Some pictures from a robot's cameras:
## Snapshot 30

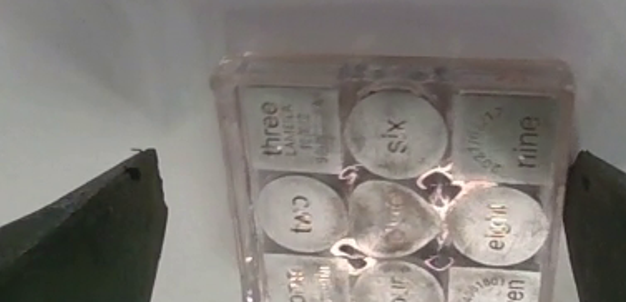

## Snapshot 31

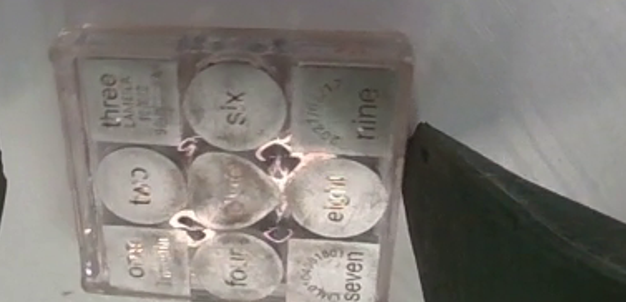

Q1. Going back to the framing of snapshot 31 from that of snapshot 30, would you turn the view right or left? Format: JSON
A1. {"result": "right"}

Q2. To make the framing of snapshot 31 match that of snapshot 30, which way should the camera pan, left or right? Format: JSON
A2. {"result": "left"}

